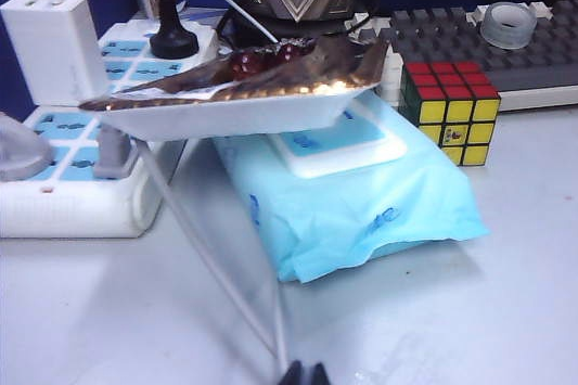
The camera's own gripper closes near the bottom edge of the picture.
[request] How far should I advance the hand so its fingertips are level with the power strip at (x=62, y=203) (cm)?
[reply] 16.3 cm
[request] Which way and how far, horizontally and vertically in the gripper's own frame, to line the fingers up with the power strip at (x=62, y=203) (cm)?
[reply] left: 15.3 cm, down: 6.9 cm
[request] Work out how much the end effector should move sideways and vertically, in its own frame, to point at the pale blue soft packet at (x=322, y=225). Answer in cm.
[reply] left: 0.8 cm, down: 5.9 cm
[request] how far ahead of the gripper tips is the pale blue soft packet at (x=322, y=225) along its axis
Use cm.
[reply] 13.0 cm
